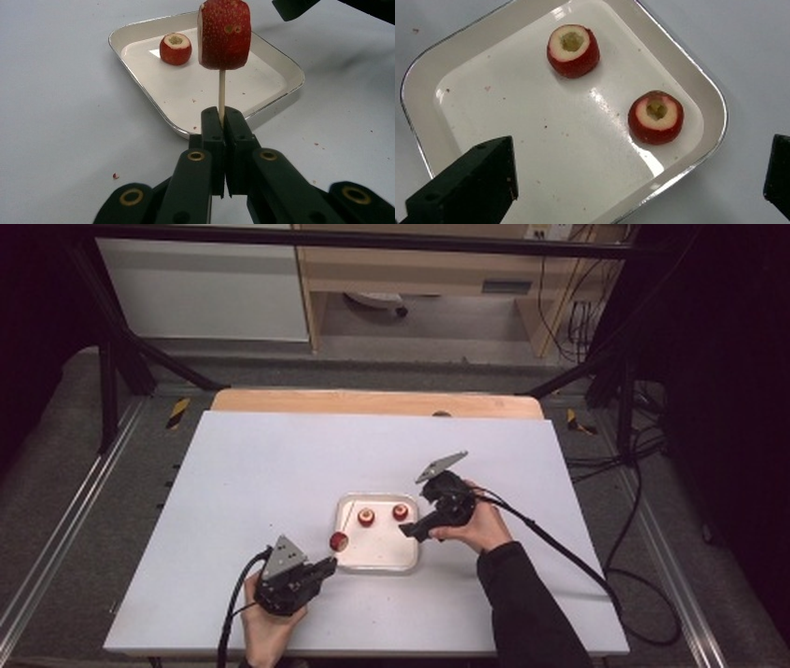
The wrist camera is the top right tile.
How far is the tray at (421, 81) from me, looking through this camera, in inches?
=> 7.3 in
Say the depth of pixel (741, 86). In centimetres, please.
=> 16.1 cm
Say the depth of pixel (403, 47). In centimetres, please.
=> 21.4 cm
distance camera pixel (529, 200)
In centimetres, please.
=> 15.3 cm
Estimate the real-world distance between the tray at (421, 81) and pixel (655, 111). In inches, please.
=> 5.8 in
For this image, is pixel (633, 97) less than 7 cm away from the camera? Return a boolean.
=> false
